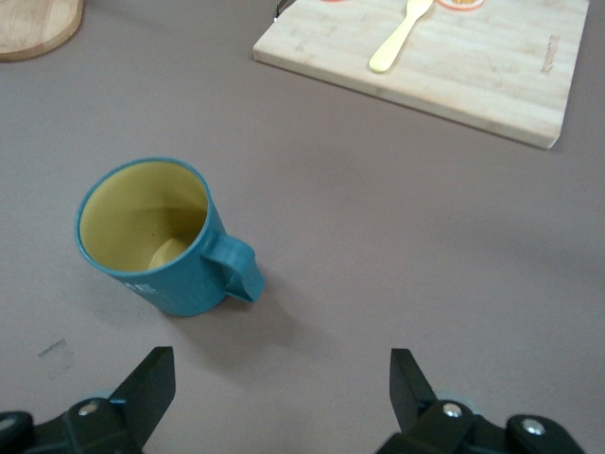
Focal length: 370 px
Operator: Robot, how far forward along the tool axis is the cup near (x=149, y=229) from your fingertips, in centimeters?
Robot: About 12.1 centimeters
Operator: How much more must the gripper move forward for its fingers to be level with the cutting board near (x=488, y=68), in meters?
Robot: About 0.241 meters
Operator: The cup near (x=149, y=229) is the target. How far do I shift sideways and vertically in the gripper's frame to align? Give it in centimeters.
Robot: Left by 10.9 centimeters; up by 5.3 centimeters
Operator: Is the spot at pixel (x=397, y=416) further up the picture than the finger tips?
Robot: No
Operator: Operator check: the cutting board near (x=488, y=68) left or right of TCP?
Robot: Right
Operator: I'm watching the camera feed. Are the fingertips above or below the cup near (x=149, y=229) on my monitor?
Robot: Below
